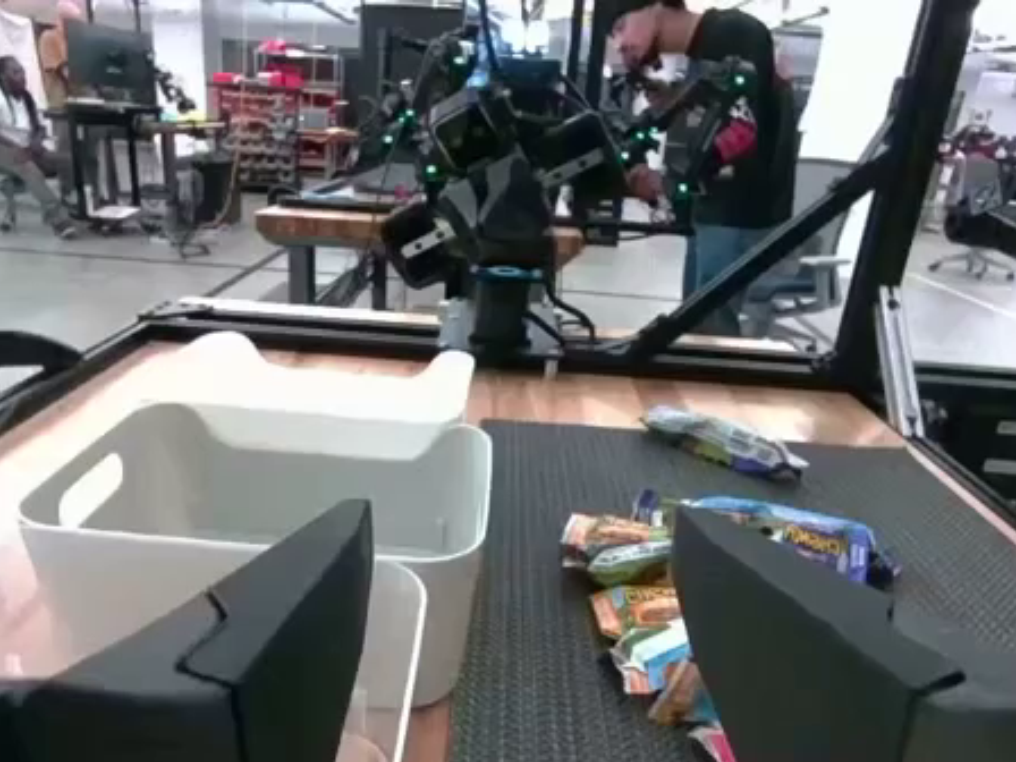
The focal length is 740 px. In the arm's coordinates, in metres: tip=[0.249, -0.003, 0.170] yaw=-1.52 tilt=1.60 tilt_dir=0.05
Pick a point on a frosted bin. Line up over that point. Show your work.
Frosted bin: at (166, 486)
Spot straight below the gripper: below the picture
Gap right in the picture ≈ -0.179 m
Gap up in the picture ≈ 0.284 m
Picture right, in the arm's axes = (cos(yaw), sin(yaw)) = (cos(-1.52), sin(-1.52)) = (0.051, -0.999)
Picture up, in the arm's axes = (-sin(yaw), cos(yaw)) = (0.999, 0.051)
Move = gap right × picture right + gap up × picture up = -0.179 × (0.051, -0.999) + 0.284 × (0.999, 0.051) = (0.275, 0.193) m
New position = tip + move = (0.249, -0.003) + (0.275, 0.193) = (0.524, 0.190) m
Length of the move = √(0.275² + 0.193²) = 0.336 m
Lined up to begin with (within 0.02 m)? 0.336 ≥ 0.02, so no
